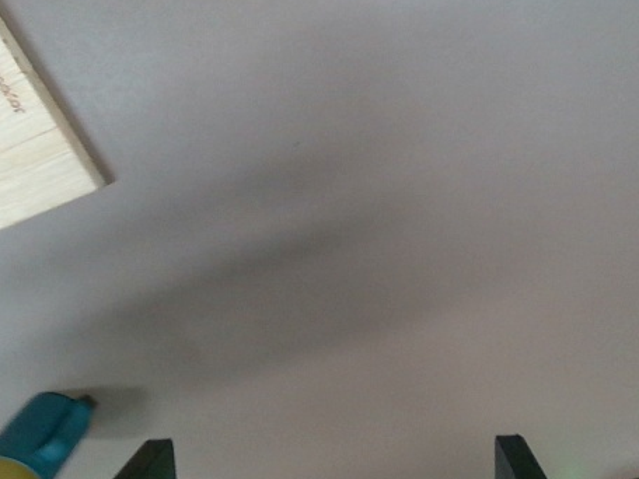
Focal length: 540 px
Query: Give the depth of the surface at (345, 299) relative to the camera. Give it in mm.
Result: 546 mm
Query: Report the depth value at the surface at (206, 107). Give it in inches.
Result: 18.9 in
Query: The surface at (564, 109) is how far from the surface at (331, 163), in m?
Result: 0.202 m
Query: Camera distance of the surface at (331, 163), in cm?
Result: 48.5 cm
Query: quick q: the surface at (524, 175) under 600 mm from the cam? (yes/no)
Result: Yes
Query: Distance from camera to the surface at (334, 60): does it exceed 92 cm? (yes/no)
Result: No
